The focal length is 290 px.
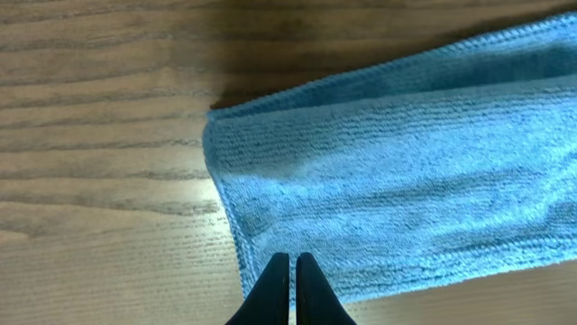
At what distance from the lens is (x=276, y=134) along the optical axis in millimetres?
113

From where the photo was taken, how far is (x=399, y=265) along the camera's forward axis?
139 mm

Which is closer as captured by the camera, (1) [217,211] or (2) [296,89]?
(2) [296,89]

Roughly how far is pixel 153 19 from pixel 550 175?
0.178 meters

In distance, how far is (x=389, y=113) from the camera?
0.108 metres

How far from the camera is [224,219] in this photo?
0.146 metres

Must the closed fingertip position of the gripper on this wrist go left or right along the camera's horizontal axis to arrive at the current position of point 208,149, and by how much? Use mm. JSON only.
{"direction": "left", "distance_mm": 32}

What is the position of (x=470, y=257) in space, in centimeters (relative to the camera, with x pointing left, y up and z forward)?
(-8.6, -4.5, 14.0)

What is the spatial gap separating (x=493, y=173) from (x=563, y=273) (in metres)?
0.105

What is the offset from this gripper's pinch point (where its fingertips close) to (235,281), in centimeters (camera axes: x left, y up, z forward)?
(2.9, -3.1, 6.6)

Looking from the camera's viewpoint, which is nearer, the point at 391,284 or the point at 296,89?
the point at 296,89

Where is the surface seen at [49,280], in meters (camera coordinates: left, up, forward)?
(0.129, -0.063, 0.155)

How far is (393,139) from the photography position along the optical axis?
111 millimetres

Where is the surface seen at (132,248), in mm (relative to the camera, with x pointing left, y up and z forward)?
(82, -44, 150)

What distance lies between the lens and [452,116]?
0.108 m

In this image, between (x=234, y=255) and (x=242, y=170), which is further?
(x=234, y=255)

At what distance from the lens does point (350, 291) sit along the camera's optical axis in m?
0.143

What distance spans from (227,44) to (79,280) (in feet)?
0.481

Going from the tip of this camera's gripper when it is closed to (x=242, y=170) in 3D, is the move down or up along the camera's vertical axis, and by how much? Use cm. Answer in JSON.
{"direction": "up", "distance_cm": 3.1}

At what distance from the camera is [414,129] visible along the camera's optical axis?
0.109 meters

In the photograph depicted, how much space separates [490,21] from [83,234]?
209 millimetres

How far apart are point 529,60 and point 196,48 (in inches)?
5.32

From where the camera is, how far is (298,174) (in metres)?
0.117

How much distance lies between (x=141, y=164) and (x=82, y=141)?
2.7cm

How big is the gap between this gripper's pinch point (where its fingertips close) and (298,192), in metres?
0.035
